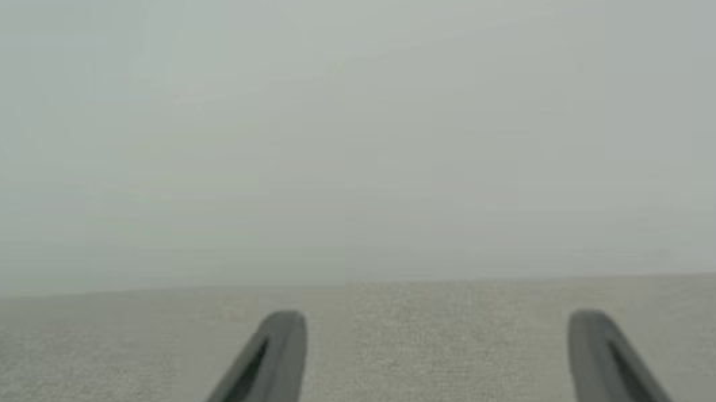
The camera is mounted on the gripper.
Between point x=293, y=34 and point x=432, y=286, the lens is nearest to point x=432, y=286.
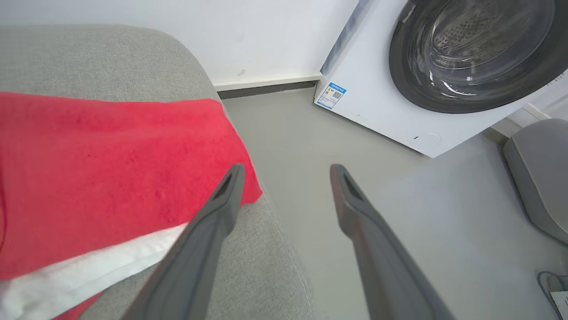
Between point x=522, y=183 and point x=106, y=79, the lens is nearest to point x=106, y=79.
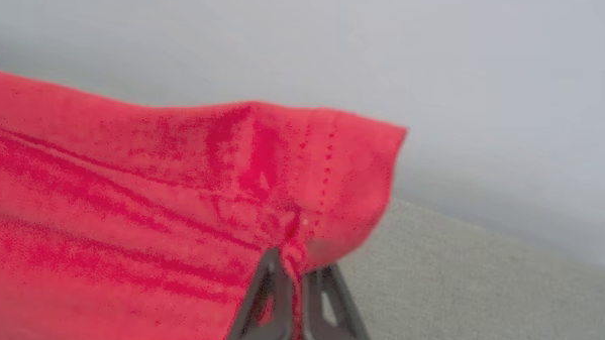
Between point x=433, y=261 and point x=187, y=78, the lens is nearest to point x=433, y=261.
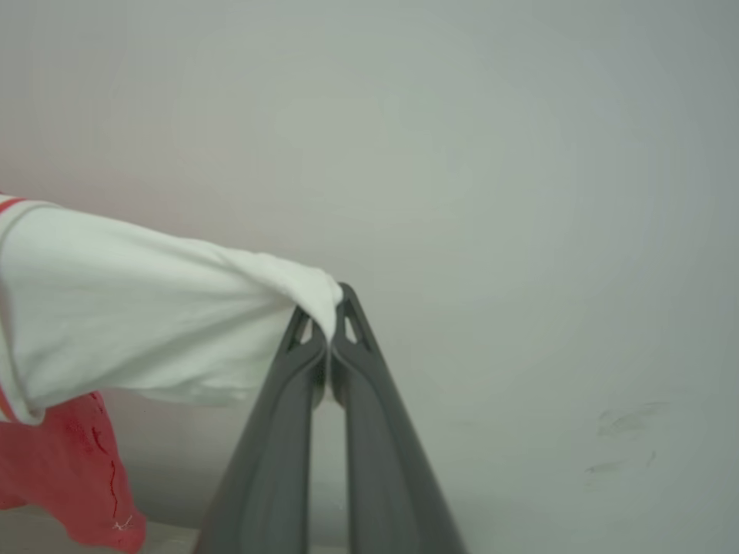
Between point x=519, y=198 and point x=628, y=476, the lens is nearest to point x=519, y=198.
